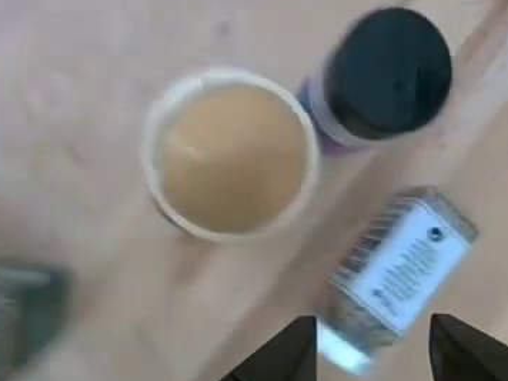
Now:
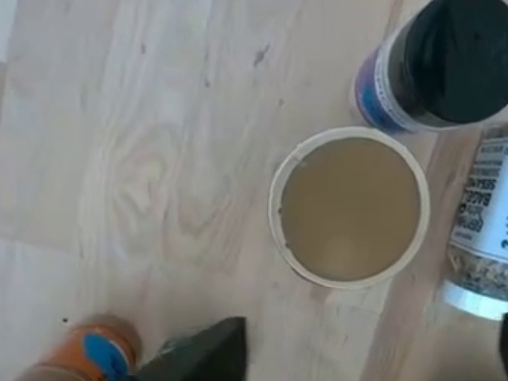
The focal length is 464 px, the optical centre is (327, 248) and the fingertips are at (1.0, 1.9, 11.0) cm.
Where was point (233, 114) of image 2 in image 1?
[178, 69]
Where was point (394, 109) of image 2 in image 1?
[322, 106]
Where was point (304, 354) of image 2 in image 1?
[138, 338]
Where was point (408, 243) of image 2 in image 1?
[273, 219]
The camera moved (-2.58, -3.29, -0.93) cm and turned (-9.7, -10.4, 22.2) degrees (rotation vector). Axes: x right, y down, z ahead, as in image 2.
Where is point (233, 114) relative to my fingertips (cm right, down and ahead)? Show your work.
Match in image 1: (178, 69)
Lens distortion: small
Corrected for the turn = (178, 69) rotated by (9.7, 10.4, -22.2) degrees = (186, 44)
Shift in y = 44 − 114 = -70 px
Pixels from centre = 44 − 248 = -204 px
Depth = (focal length × move down − pixels from centre × move ahead) ÷ shift = (464 × (-3.29) − (-204) × (-0.93)) ÷ (-70) = (-1526.56 − 189.72) ÷ (-70) = -1716.28 ÷ (-70) = 24.5 cm
Right of the camera = (x − centre x) × depth ÷ focal length = (233 − 327) × 24.5 ÷ 464 = -5.0 cm
Down from the camera = (y − centre y) × depth ÷ focal length = (114 − 248) × 24.5 ÷ 464 = -7.1 cm
Offset = (right, down, depth) − fingertips = (-5.0, -7.1, 24.5) − (1.0, 1.9, 11.0) = (-6.0, -9.0, 13.5) cm
Between the fingers? no
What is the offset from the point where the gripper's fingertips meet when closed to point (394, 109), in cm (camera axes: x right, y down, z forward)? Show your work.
Match in image 1: (322, 106)
Lens distortion: small
Corrected for the turn = (322, 106) rotated by (9.7, 10.4, -22.2) degrees = (334, 13)
Shift in y = 13 − 109 = -96 px
Pixels from centre = 13 − 248 = -235 px
Depth = (focal length × move down − pixels from centre × move ahead) ÷ shift = (464 × (-3.29) − (-235) × (-0.93)) ÷ (-96) = (-1526.56 − 218.55) ÷ (-96) = -1745.11 ÷ (-96) = 18.2 cm
Right of the camera = (x − centre x) × depth ÷ focal length = (394 − 327) × 18.2 ÷ 464 = 2.6 cm
Down from the camera = (y − centre y) × depth ÷ focal length = (109 − 248) × 18.2 ÷ 464 = -5.5 cm
Offset = (right, down, depth) − fingertips = (2.6, -5.5, 18.2) − (1.0, 1.9, 11.0) = (1.6, -7.4, 7.2) cm
Between the fingers? no
